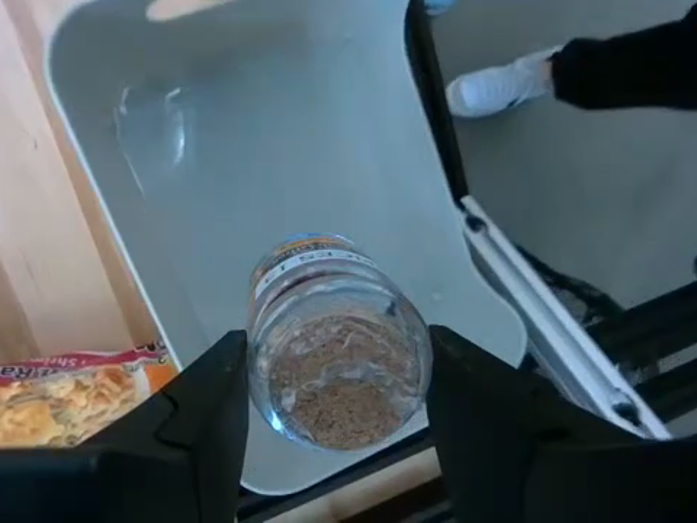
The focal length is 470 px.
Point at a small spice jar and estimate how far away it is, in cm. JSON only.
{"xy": [339, 349], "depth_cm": 8.8}
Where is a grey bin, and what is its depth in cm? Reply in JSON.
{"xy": [254, 173], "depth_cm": 24.7}
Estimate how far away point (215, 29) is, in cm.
23.2
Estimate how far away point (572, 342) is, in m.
0.22
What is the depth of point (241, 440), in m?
0.09
